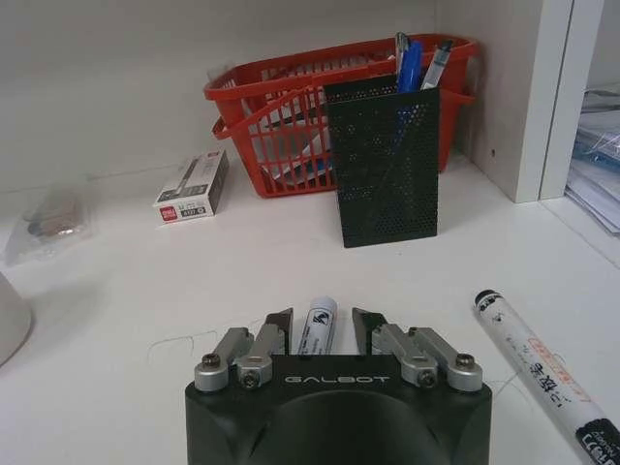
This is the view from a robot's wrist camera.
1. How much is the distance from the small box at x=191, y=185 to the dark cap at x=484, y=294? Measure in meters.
0.304
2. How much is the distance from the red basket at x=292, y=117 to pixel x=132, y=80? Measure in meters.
0.279
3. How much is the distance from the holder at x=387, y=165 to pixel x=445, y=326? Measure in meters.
0.113
